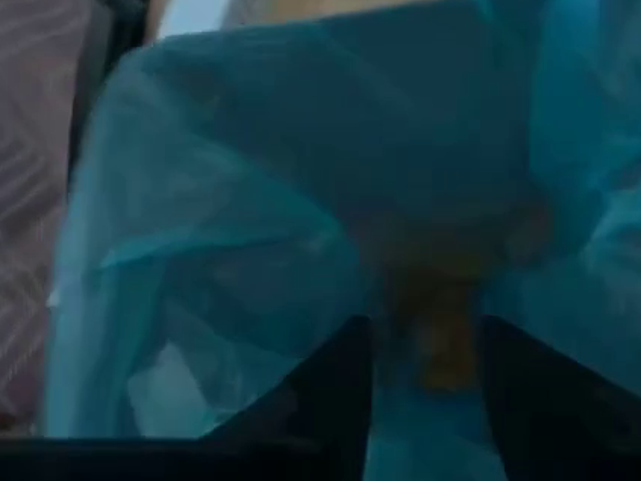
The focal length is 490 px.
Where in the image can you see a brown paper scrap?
[438, 331]

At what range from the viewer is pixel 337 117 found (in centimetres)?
16.0

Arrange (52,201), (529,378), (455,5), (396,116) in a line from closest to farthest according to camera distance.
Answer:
(529,378) → (455,5) → (396,116) → (52,201)

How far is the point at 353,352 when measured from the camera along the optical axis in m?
0.08

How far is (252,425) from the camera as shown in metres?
0.06

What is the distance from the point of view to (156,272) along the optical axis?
0.15m

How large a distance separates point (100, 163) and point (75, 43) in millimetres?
1306

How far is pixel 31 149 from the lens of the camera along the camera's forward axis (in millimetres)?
1139

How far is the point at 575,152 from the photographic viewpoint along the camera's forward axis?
0.533 ft

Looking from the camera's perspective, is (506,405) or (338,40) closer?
(506,405)

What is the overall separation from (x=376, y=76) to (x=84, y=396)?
0.390 ft

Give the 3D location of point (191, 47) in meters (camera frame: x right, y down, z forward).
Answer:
(-0.037, -0.056, 0.149)

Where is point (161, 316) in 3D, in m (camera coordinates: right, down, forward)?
(-0.045, 0.022, 0.148)

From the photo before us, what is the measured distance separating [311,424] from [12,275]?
3.968ft

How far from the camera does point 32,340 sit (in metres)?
1.06

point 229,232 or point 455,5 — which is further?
point 229,232

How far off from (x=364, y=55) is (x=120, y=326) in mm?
102

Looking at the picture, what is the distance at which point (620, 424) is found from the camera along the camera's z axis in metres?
0.06
